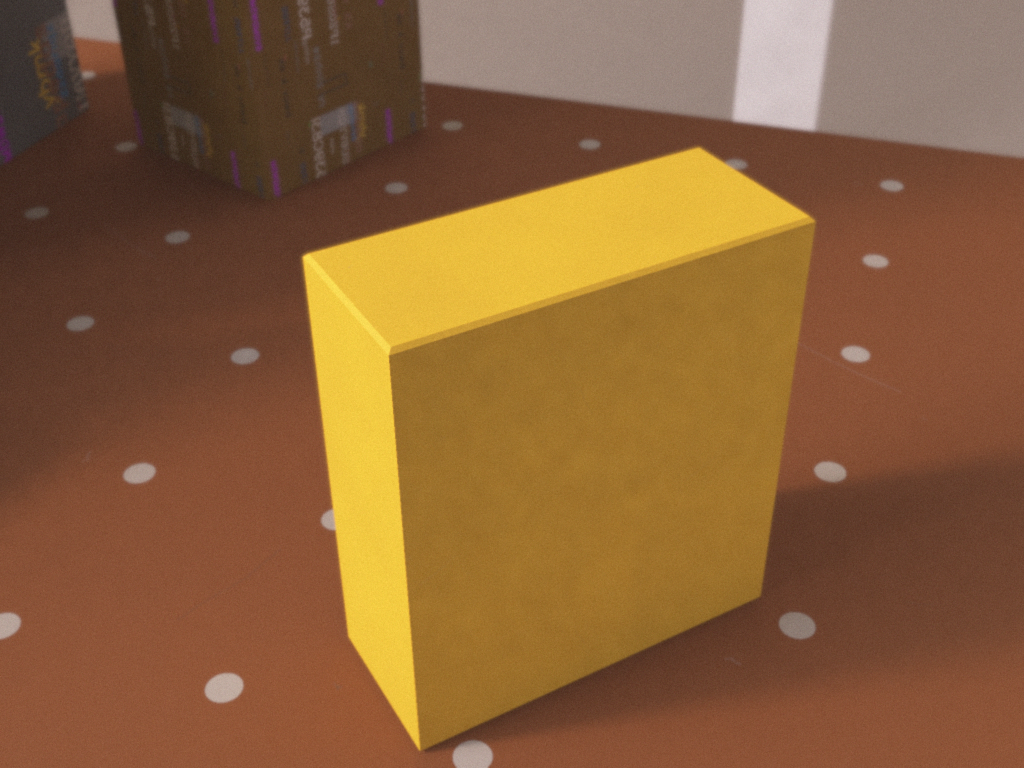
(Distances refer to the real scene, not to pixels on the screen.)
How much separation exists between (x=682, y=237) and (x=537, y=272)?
1.07 inches

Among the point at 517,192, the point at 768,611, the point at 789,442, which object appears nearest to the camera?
the point at 768,611

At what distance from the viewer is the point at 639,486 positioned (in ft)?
0.766

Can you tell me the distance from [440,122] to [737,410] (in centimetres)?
27.0

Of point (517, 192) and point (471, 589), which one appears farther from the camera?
point (517, 192)

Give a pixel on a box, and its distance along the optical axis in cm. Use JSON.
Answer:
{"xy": [555, 427], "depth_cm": 21.4}

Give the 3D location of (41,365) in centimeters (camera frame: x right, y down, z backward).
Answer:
(-12.9, -0.5, -34.8)

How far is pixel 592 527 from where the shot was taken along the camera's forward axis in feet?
0.764

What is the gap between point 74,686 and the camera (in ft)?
0.840

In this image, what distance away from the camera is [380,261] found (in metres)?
0.209

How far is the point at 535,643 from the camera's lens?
242 millimetres

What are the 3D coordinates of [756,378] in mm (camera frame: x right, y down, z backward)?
(45, -1, -234)

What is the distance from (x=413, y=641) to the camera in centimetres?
22.4

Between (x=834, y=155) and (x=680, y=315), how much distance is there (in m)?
0.260

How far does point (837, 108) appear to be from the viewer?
232.7cm

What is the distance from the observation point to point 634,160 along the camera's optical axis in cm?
44.9

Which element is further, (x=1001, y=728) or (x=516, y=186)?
(x=516, y=186)

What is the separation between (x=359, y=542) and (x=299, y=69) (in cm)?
22.6
